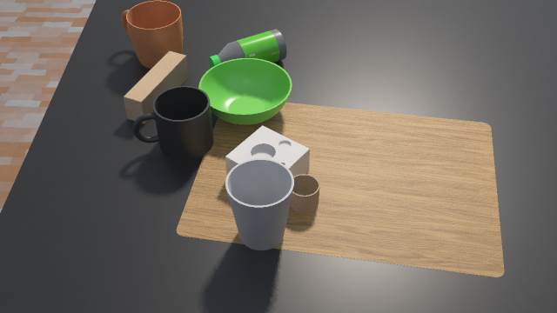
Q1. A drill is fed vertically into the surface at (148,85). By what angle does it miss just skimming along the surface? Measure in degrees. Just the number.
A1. 89

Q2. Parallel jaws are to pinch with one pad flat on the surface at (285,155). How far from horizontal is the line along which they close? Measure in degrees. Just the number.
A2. 90

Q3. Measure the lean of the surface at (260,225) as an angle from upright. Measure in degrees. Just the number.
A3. 8

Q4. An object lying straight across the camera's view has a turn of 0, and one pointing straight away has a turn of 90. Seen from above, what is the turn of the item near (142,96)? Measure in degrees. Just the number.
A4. 66

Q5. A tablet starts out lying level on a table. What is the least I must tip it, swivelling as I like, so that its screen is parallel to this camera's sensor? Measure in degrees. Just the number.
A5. 47

